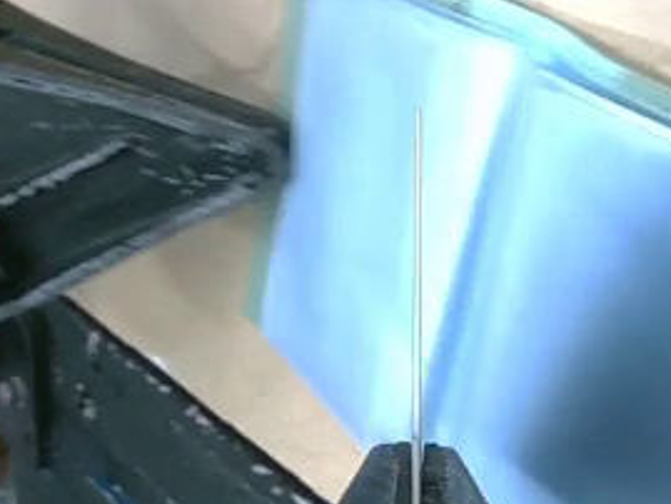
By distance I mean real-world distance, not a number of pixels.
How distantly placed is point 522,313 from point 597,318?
0.017 m

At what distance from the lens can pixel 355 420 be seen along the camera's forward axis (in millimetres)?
237

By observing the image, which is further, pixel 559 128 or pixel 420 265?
pixel 420 265

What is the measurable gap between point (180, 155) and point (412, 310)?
0.216 feet

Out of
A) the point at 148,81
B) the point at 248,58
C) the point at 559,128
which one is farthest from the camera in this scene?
the point at 248,58

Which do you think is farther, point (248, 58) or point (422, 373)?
point (248, 58)

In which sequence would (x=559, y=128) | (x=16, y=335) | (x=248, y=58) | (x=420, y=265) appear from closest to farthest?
(x=559, y=128) → (x=420, y=265) → (x=248, y=58) → (x=16, y=335)

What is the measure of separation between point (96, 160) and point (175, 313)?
0.297 feet

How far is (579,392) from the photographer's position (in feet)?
0.566

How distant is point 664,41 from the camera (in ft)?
0.515

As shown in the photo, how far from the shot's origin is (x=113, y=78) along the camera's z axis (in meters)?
0.229

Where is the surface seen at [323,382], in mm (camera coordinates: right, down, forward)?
(-3, 33, 247)

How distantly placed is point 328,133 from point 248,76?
4.0 cm

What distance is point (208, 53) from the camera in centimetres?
27.1

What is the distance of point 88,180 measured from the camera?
0.775 ft

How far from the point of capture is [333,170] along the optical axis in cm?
22.7

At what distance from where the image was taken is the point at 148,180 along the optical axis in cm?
23.6

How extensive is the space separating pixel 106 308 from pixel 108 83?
146 mm

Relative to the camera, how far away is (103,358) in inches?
14.18

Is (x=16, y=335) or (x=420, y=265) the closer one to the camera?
(x=420, y=265)

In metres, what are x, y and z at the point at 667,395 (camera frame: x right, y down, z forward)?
(0.055, 0.024, 0.158)

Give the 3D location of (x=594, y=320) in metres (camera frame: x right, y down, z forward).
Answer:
(0.045, 0.012, 0.168)

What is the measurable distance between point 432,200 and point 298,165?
51 mm
